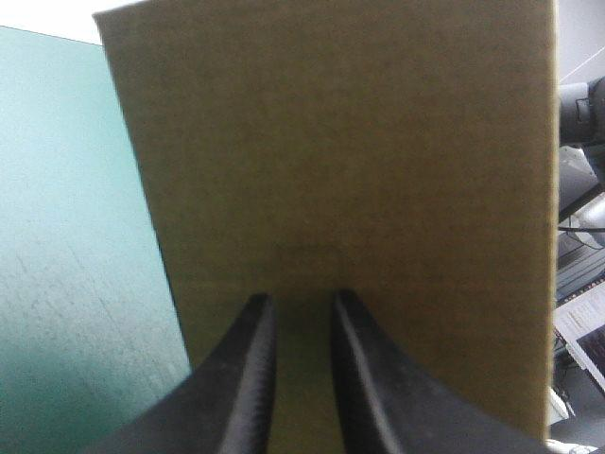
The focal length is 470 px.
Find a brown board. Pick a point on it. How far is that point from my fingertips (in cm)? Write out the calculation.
Where the fingertips would meet: at (304, 326), depth ~ 12.0 cm
Brown board: at (332, 143), depth ~ 11.2 cm
Forward = object depth - fingertip depth = 11.2 - 12.0 = -0.8 cm
Right of the fingertips ~ 0.6 cm
Down from the fingertips ~ -4.6 cm
Total distance = sqrt(forward**2 + right**2 + down**2) = sqrt((-0.8)**2 + 0.6**2 + (-4.6)**2) = 4.7 cm
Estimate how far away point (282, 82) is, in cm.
11.1
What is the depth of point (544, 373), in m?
0.115
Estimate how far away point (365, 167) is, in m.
0.112
